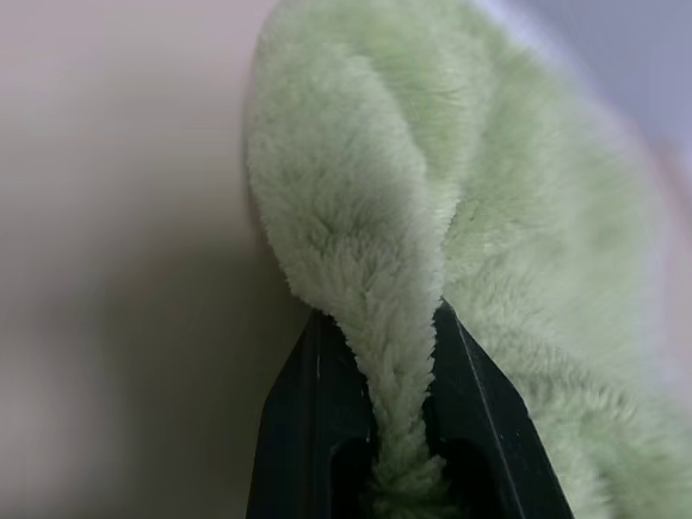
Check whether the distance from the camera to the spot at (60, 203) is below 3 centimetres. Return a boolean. false
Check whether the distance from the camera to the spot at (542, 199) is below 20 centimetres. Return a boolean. true
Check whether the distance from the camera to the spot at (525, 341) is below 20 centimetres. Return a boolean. true
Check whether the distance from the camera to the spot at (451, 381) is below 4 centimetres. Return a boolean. false
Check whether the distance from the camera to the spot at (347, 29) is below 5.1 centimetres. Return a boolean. false
